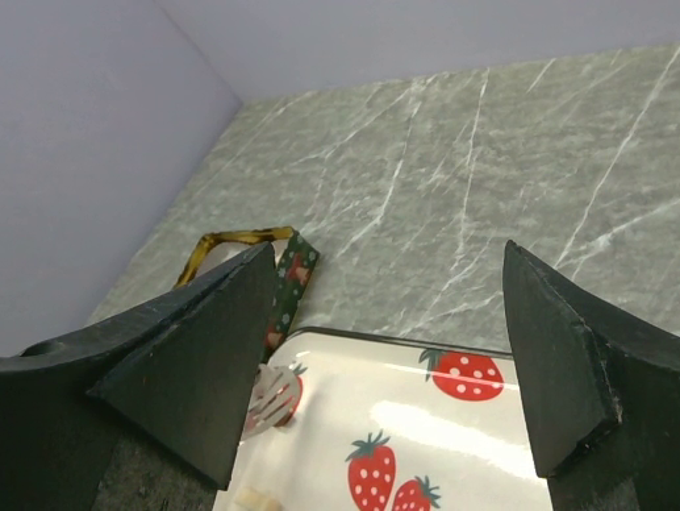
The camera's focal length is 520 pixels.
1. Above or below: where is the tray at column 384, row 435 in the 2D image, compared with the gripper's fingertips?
below
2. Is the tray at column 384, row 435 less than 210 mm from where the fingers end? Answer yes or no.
no
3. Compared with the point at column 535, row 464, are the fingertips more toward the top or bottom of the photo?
top
